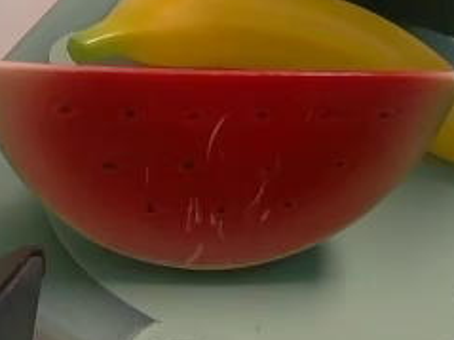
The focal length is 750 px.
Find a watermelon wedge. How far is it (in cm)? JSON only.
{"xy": [223, 160], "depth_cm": 20.5}
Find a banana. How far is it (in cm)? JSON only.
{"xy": [289, 33], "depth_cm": 28.8}
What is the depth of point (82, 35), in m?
0.272
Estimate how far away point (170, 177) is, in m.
0.205
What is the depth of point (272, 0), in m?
0.292
